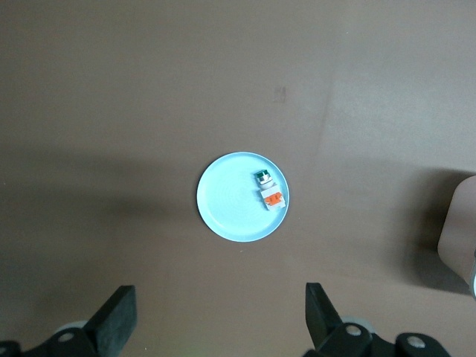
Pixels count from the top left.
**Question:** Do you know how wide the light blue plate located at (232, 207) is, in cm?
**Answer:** 18.5 cm

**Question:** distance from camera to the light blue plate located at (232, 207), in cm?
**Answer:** 59.5 cm

